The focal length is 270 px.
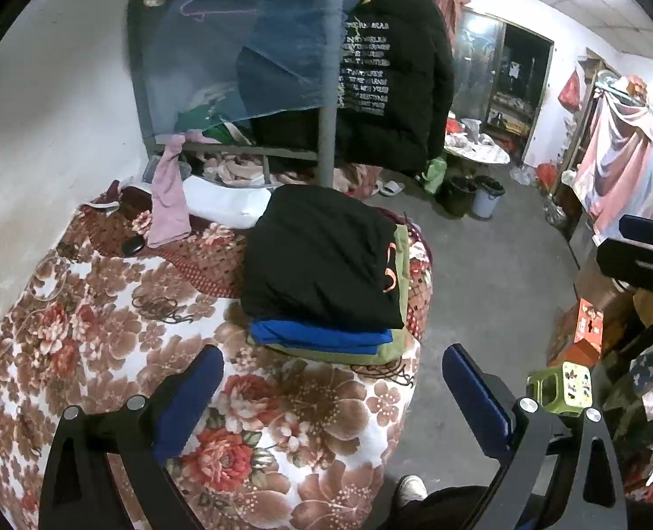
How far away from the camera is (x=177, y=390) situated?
7.5cm

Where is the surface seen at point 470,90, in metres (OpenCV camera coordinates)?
(1.775, -2.195, 2.504)

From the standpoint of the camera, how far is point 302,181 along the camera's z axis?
0.88 metres

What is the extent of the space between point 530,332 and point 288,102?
5.282 feet

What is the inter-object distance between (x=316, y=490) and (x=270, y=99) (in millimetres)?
953

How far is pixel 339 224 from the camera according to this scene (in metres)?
0.51

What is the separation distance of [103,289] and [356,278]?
80.2 cm

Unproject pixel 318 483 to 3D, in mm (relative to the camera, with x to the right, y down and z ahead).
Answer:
(-17, 372, 350)

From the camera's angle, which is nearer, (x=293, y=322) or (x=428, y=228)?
(x=293, y=322)

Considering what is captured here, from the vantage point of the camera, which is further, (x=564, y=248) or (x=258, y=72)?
(x=564, y=248)

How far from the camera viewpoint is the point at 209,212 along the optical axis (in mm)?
822

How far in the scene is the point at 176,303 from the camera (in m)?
0.63

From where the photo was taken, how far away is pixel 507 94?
9.483 feet

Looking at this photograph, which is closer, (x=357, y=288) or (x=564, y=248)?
(x=357, y=288)

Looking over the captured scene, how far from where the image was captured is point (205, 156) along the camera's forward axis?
0.92 m

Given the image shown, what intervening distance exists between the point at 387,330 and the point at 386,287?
78 millimetres

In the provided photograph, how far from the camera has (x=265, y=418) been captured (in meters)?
0.44

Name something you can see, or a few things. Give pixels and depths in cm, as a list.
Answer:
- pink cloth [169,193]: 85.5 cm
- flowered blanket [107,334]: 55.0 cm
